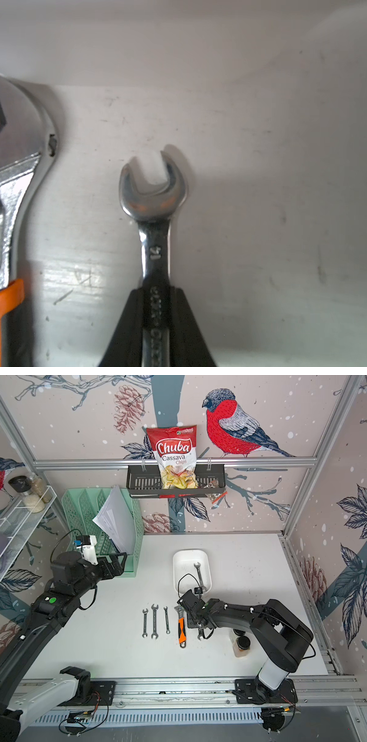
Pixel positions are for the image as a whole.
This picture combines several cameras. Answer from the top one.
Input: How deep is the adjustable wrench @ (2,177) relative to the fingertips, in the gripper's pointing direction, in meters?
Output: 0.012 m
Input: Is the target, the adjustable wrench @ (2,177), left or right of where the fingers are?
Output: left
